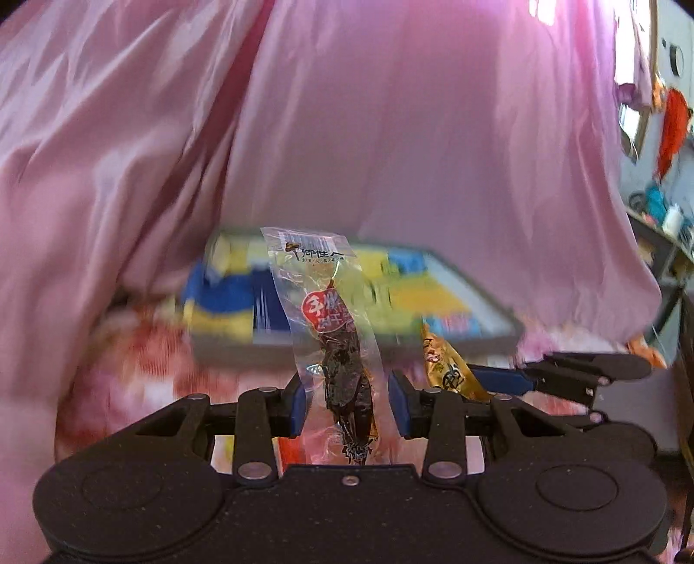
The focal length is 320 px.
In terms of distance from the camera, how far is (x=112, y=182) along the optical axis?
22.4 centimetres

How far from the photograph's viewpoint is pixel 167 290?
276 mm

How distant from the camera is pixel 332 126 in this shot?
38.3cm

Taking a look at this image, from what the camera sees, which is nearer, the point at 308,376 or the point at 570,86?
the point at 308,376

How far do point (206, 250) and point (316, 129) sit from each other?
0.21 metres

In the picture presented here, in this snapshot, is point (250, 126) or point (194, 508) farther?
point (250, 126)

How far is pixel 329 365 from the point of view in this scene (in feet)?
0.45

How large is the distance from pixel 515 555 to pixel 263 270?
372 millimetres

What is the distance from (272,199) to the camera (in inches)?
16.45

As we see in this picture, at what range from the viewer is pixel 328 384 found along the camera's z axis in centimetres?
13.5

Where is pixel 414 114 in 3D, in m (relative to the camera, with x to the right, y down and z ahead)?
(0.098, -0.288, 0.439)

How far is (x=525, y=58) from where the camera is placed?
0.41 meters

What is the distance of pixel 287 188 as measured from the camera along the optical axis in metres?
0.41

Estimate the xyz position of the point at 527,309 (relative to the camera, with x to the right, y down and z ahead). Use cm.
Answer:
(32.4, 1.8, 53.7)

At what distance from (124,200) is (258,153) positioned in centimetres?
19.2

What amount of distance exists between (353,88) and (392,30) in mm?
114

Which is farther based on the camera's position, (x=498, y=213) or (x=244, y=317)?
(x=498, y=213)
